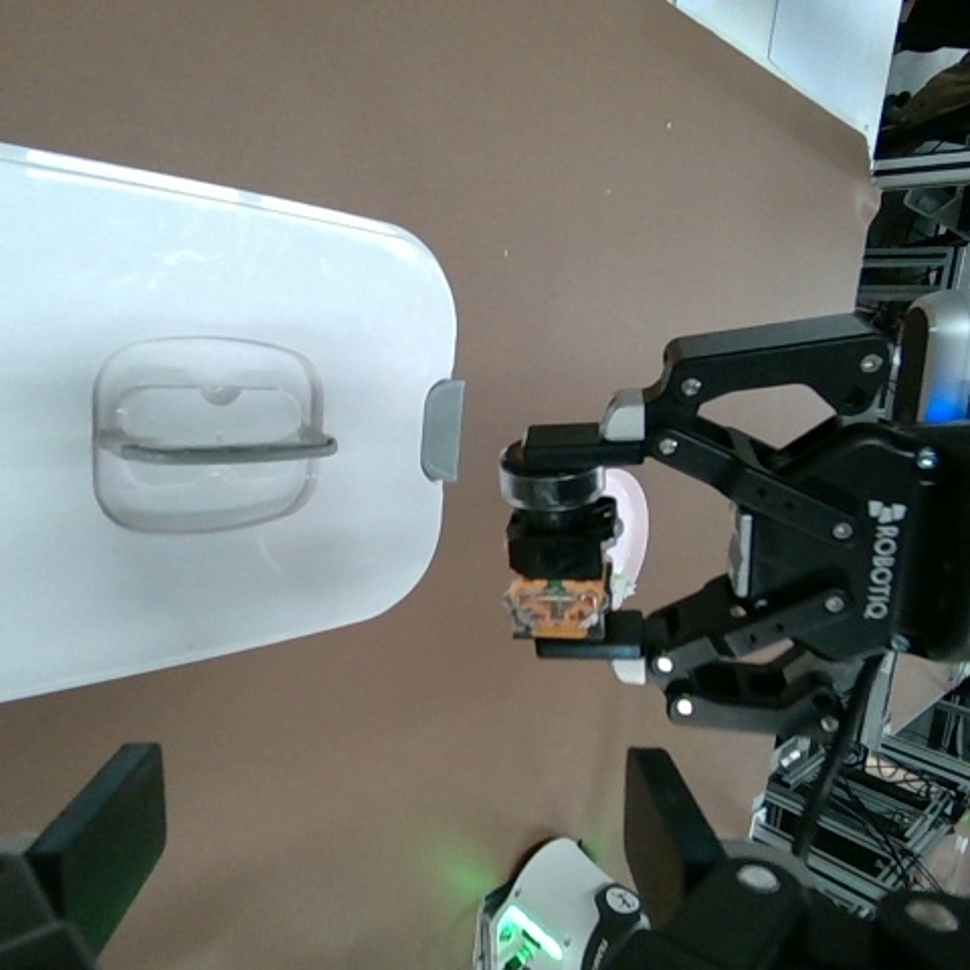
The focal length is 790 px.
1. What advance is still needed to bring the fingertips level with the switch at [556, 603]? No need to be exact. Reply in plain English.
0.12 meters along the approach axis.
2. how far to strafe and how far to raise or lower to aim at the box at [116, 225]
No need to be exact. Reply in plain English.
Shift it 0.13 meters left and 0.16 meters up.
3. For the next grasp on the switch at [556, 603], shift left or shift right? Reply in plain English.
My answer: right.
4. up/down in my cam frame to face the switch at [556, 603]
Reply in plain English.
Up, toward the switch at [556, 603].
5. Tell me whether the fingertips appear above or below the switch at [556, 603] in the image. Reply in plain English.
The fingertips appear below the switch at [556, 603] in the image.
